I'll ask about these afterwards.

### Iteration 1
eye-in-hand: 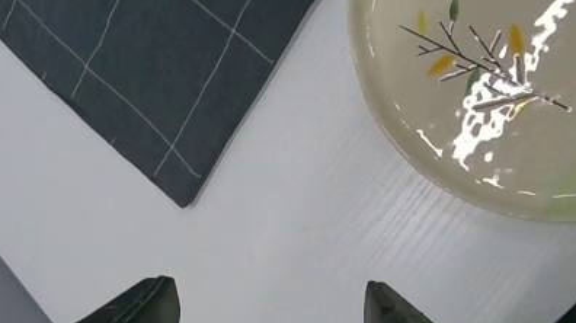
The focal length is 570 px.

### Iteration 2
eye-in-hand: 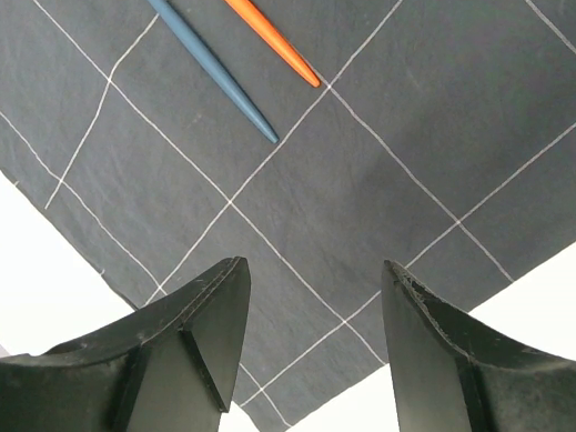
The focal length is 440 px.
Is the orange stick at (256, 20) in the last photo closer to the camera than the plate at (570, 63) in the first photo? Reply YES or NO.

YES


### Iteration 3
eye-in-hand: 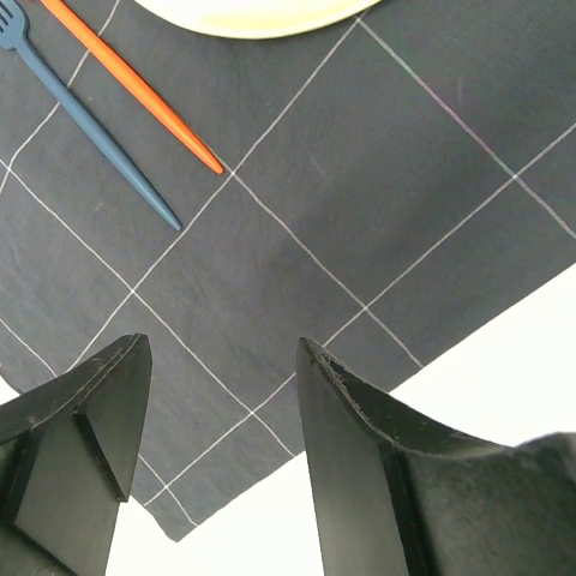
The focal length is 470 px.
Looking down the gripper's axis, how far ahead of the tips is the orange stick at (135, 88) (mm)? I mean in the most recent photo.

144

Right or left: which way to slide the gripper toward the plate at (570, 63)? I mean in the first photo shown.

right

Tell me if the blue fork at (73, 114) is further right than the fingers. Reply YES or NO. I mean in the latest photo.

NO

